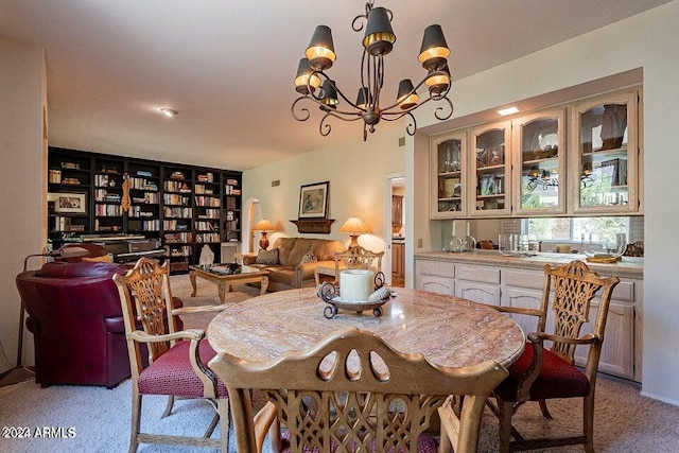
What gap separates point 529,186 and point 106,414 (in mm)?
3559

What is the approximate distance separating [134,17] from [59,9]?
0.45m

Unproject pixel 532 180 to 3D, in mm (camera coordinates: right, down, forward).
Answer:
(1716, -406, 3049)

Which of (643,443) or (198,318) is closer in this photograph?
(643,443)

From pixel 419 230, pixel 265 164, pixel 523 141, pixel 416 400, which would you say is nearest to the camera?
pixel 416 400

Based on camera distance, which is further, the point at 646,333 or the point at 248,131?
the point at 248,131

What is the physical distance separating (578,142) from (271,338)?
2.85 metres

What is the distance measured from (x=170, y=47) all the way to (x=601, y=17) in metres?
3.11

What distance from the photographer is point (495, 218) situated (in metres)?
3.29

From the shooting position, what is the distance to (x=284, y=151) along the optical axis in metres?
6.31

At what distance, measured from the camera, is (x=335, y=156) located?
5840mm

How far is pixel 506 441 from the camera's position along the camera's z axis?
148cm

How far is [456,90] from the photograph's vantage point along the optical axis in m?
3.28

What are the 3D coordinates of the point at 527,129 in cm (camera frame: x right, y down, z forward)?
(170, -87, 309)

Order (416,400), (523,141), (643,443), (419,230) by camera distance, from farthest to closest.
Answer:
(419,230), (523,141), (643,443), (416,400)

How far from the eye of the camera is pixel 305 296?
194cm

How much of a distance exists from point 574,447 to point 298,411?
1.84 meters

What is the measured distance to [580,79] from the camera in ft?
8.16

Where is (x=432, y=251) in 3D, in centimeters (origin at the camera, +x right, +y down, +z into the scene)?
(101, 28, 372)

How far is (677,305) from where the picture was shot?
211cm

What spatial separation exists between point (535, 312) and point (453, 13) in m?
1.94

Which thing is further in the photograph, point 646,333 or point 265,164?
point 265,164

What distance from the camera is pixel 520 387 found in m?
1.41
